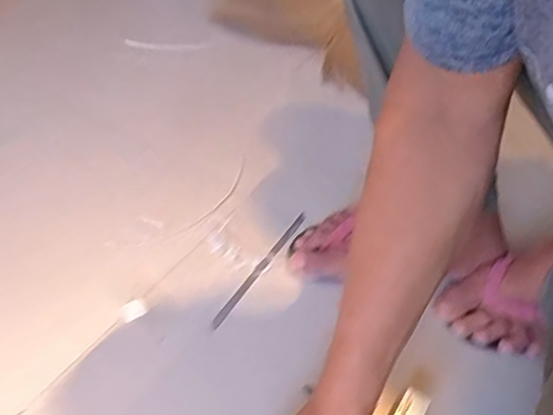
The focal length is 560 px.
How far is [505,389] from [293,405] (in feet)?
0.70

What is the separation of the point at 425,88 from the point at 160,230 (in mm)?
396

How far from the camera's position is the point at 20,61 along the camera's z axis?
122.6cm

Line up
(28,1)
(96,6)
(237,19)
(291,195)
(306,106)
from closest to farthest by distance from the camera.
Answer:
(291,195) < (306,106) < (237,19) < (28,1) < (96,6)

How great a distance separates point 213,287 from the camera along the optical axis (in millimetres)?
622

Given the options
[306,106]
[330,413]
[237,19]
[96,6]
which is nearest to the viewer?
[330,413]

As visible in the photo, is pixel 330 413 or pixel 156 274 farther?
pixel 156 274

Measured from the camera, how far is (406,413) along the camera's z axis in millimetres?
495

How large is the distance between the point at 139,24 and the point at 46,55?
0.24 meters

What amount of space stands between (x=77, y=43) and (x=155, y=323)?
40.76 inches

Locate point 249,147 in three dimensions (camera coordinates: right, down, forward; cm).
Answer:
(-3.9, -8.5, 79.6)

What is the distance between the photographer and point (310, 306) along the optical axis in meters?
0.61

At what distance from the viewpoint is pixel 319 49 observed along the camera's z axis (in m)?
0.98

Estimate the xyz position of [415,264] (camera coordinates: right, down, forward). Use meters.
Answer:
(0.097, 0.040, 0.385)

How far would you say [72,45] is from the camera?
1.36 m

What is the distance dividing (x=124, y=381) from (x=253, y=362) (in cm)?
12.8

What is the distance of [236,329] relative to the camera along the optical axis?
58.8 centimetres

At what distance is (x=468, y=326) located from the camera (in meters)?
0.59

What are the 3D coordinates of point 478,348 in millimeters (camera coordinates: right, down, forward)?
(212, 148, 583)

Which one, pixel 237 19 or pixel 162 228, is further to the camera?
pixel 237 19

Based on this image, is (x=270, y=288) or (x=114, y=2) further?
(x=114, y=2)

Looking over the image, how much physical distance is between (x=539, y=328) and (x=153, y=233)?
44.0 cm

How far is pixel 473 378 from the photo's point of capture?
56.3 cm
